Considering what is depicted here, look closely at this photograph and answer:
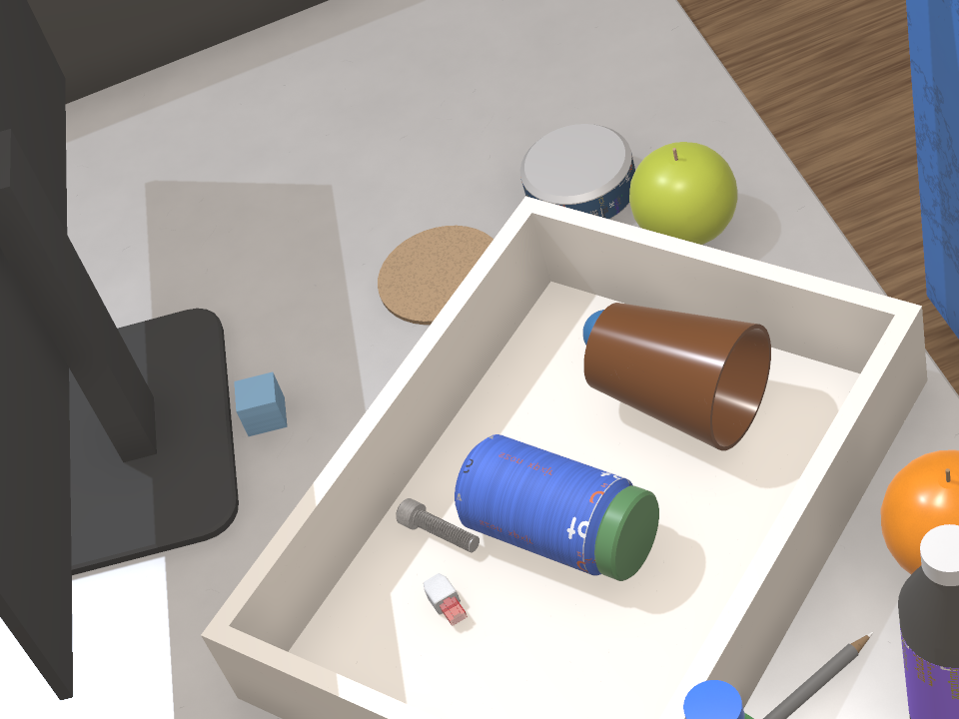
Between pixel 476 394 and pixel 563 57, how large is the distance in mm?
357

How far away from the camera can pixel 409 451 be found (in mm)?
1342

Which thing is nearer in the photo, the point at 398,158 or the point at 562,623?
the point at 562,623

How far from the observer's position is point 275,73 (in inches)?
66.13

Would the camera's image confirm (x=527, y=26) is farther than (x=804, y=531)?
Yes

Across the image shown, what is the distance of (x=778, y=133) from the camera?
253.4cm

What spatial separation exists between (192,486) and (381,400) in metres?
0.17

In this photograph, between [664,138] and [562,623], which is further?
[664,138]

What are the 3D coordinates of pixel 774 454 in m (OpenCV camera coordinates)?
(0.194, 0.063, 1.301)

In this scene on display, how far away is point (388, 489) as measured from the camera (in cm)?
133.2

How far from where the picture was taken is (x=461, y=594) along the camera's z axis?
50.48 inches

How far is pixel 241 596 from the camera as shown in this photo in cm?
122.8

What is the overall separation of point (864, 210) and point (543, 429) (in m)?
1.16

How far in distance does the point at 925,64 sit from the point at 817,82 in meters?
0.59

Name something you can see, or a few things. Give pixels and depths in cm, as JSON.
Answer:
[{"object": "jar", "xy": [556, 507], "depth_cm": 123.4}, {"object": "monitor", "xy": [140, 400], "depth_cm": 140.3}]

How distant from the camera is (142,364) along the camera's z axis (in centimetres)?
147.2

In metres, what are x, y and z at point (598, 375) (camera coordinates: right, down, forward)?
(0.079, 0.011, 1.310)

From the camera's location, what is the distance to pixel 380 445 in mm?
1308
